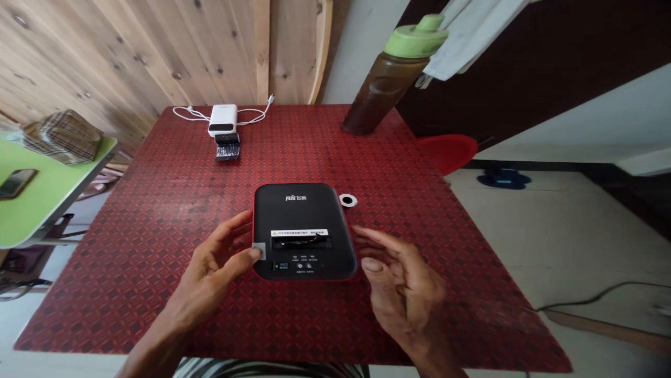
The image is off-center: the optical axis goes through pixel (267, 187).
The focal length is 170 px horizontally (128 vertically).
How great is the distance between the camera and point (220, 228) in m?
0.220

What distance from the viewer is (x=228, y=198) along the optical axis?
35.2 cm

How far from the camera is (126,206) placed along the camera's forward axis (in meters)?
0.351

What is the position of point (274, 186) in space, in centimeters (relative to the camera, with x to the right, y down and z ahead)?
(1.1, -0.2, 24.9)

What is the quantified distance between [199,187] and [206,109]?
371mm

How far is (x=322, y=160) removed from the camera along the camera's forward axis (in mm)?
405

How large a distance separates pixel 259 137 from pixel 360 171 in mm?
277

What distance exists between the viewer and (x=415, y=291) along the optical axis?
0.526 ft

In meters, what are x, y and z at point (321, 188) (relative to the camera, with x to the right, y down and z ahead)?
(0.081, 0.002, 0.251)

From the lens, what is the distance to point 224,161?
0.411 metres

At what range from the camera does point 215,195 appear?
1.172ft

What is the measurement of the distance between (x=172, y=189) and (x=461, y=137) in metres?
1.442

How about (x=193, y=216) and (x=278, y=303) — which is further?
(x=193, y=216)

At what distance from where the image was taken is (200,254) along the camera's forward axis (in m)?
0.190

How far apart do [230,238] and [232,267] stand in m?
0.085

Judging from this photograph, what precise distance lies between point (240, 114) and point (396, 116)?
0.459 m

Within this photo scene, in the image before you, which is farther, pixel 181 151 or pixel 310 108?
pixel 310 108

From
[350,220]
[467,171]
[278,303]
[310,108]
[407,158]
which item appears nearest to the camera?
[278,303]

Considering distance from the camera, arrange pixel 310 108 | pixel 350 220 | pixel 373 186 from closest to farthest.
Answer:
pixel 350 220 < pixel 373 186 < pixel 310 108

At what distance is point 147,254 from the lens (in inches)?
11.64

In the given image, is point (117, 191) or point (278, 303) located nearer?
point (278, 303)

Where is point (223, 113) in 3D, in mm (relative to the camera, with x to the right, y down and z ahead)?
(-118, -267, 463)

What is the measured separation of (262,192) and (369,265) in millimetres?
162
